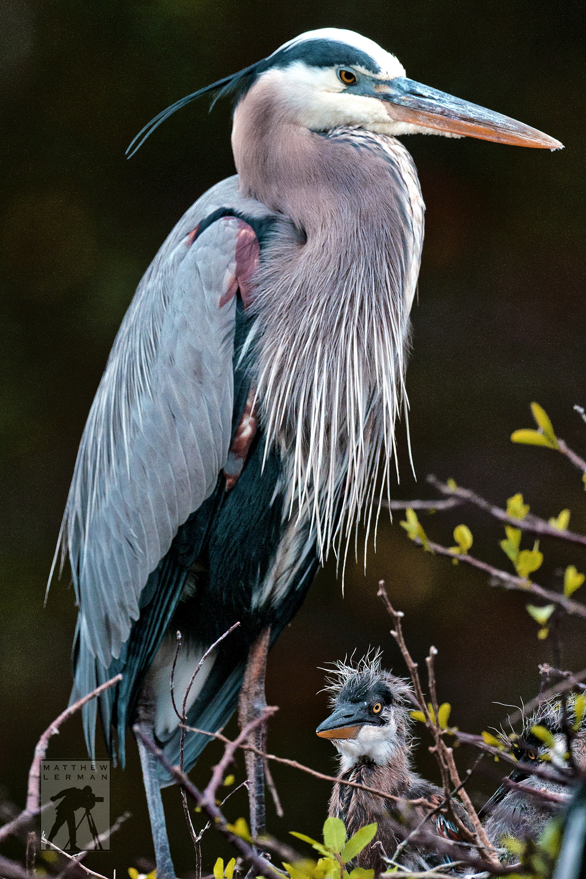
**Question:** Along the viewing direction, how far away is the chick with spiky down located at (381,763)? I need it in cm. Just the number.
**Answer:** 112.0

